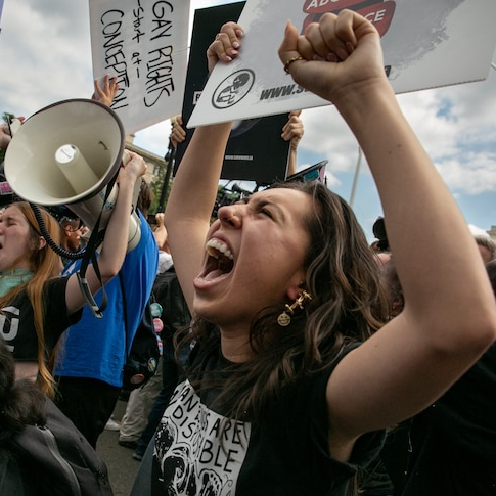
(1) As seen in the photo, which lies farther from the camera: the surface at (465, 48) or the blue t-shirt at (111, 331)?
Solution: blue t-shirt at (111, 331)
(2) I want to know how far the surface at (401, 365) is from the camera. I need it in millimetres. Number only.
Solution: 1034
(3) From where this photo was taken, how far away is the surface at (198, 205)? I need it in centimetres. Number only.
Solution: 165.8
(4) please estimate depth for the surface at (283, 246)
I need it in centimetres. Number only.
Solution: 132.1
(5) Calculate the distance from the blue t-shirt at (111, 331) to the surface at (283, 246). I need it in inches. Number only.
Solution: 53.3
